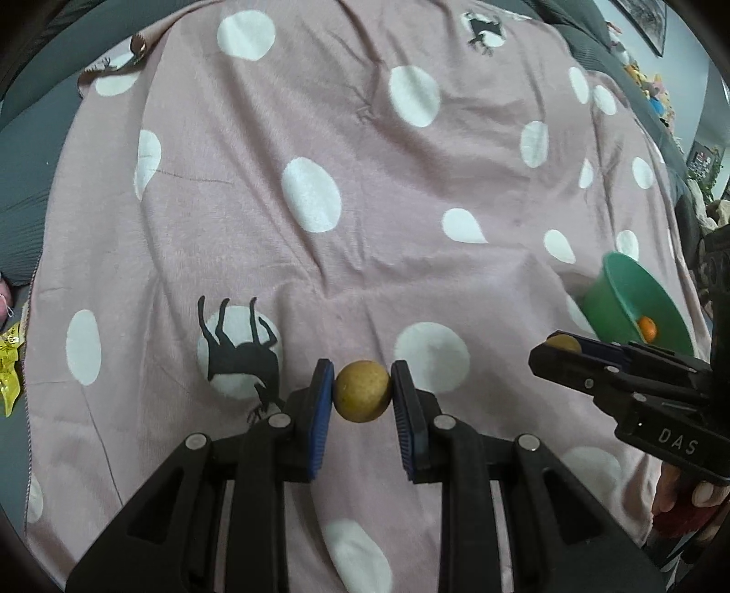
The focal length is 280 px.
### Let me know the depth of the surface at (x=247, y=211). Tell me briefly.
It's about 0.21 m away.

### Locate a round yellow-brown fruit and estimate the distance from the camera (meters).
(x=363, y=391), 0.10 m

